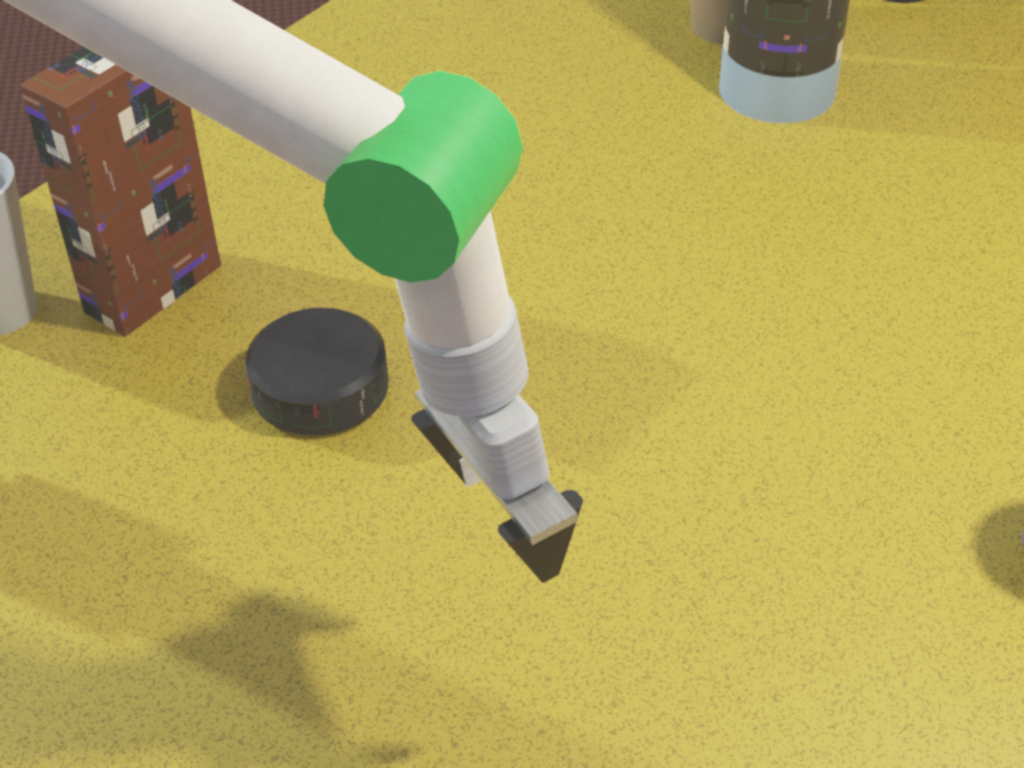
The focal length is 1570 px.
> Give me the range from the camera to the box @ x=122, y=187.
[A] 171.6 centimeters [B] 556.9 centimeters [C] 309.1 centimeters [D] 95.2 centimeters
D
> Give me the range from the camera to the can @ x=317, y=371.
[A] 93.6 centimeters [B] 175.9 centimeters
A
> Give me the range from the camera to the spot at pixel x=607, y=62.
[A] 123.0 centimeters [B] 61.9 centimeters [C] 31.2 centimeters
A
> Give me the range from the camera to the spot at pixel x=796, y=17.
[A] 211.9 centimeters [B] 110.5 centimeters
B
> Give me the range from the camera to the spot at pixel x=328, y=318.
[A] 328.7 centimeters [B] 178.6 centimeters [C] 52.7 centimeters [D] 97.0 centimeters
D
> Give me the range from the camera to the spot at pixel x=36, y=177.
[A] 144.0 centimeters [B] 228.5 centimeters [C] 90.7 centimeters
B
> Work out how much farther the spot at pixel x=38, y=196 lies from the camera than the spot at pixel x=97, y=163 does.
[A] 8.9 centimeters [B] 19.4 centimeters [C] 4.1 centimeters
B
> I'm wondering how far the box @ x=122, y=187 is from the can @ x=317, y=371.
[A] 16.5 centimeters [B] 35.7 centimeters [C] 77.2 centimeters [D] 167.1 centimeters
A
